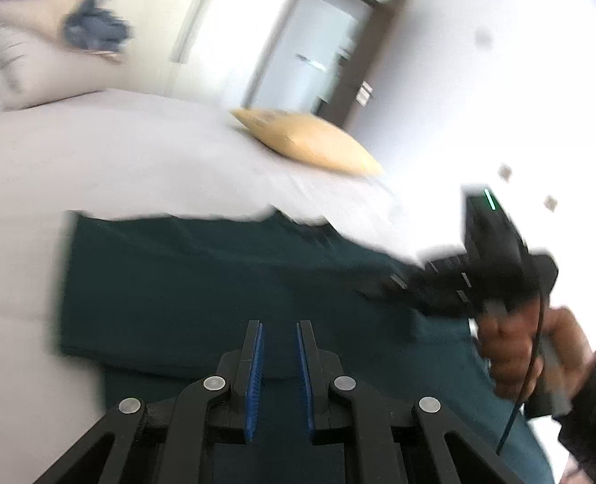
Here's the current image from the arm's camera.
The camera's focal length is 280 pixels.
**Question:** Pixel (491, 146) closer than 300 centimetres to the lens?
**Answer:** Yes

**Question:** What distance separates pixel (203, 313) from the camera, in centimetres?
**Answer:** 22 centimetres

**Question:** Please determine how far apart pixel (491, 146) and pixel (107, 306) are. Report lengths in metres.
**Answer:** 2.03 metres

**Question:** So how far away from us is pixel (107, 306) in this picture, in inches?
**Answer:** 7 inches

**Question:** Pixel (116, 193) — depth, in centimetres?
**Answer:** 33 centimetres

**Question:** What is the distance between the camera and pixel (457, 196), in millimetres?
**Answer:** 1646 millimetres

